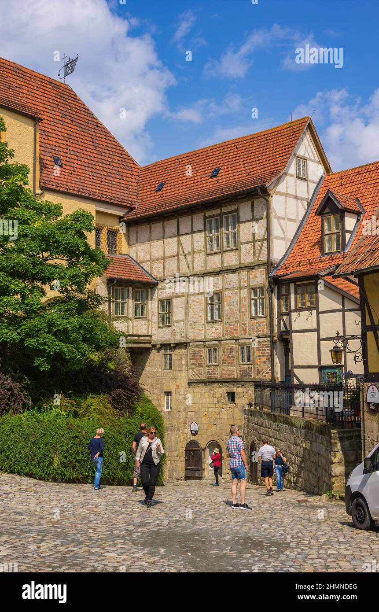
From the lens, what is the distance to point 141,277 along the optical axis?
29359 millimetres

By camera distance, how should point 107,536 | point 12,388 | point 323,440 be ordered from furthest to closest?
point 12,388
point 323,440
point 107,536

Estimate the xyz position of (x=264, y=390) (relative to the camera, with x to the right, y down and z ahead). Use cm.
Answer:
(266, 301, 2441)

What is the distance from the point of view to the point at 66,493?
15.0 meters

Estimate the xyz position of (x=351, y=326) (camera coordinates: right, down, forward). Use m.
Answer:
(5.23, 0.68, 22.20)

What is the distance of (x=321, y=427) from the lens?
16.0m

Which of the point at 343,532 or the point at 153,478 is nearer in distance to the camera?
the point at 343,532

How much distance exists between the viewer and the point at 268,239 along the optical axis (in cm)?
2589

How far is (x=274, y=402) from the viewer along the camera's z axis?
22.3 meters

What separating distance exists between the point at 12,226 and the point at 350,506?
501 inches

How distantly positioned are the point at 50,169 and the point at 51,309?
10.3m

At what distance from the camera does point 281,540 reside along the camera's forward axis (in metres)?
9.84

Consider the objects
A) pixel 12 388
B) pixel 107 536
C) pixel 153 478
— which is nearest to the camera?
pixel 107 536

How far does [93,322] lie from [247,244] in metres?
8.33

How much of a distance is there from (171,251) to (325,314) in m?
8.45

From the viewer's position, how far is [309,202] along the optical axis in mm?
27781

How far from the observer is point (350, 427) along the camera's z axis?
50.9ft

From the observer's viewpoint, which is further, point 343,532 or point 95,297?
point 95,297

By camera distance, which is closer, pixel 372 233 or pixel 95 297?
pixel 372 233

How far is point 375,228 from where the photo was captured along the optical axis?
49.2 ft

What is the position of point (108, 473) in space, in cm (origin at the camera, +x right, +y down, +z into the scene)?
(-225, 462, 1900)

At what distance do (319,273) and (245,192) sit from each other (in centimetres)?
502

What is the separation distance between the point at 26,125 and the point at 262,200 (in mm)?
9521
